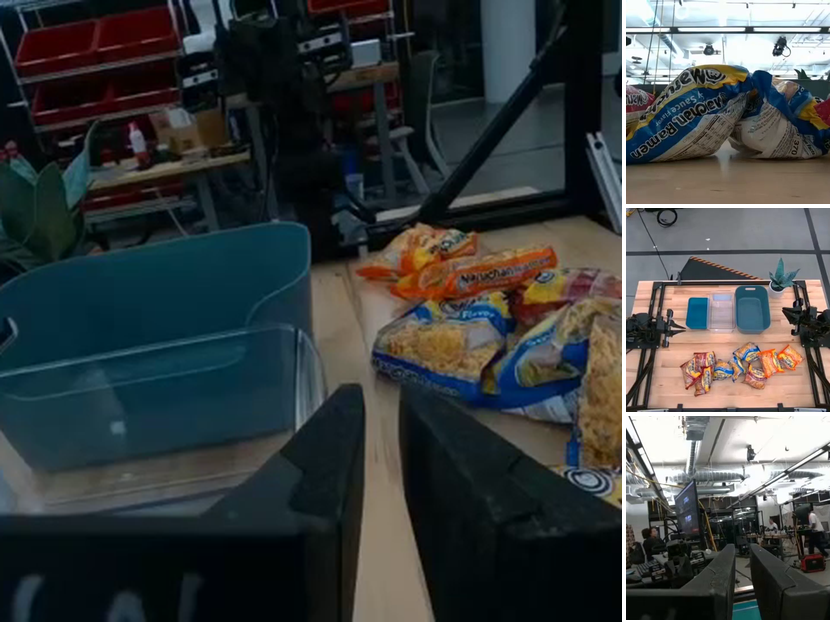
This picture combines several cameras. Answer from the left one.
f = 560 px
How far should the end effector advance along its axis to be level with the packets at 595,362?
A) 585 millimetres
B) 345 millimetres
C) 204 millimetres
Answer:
C
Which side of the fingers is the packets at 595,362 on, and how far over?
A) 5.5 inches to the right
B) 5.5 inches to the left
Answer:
A
